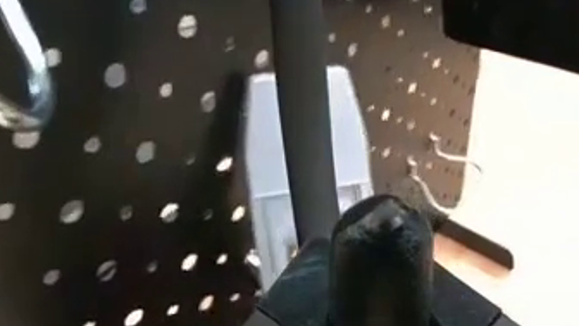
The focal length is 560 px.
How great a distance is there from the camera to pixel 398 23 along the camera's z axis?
0.245m

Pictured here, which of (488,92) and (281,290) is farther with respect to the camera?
(488,92)

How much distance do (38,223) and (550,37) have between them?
0.179 m

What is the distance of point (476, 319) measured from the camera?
0.070 m

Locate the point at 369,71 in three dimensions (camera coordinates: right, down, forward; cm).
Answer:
(3.5, -3.9, 24.0)

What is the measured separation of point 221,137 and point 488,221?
0.341 metres

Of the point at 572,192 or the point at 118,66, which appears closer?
the point at 118,66

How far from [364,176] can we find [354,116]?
0.020 m

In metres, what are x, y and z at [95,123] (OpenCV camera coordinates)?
(-0.046, -0.009, 0.136)

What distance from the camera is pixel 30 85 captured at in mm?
118

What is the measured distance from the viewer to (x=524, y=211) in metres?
0.460

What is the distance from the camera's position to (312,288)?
3.20 inches

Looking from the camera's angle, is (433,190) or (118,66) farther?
(433,190)

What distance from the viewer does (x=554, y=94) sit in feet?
1.850

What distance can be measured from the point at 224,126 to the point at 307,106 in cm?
3.3

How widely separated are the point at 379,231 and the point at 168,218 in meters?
0.117

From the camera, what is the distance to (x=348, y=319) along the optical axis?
0.070 meters

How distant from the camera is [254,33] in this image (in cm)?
16.9

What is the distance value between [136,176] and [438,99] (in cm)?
21.2

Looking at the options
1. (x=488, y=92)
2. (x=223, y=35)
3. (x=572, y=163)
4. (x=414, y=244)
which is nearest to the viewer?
(x=414, y=244)

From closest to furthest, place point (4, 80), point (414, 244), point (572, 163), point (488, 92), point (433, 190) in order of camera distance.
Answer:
point (414, 244)
point (4, 80)
point (433, 190)
point (572, 163)
point (488, 92)

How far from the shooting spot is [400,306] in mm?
69

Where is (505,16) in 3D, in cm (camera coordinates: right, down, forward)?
(8.2, -5.5, 20.8)
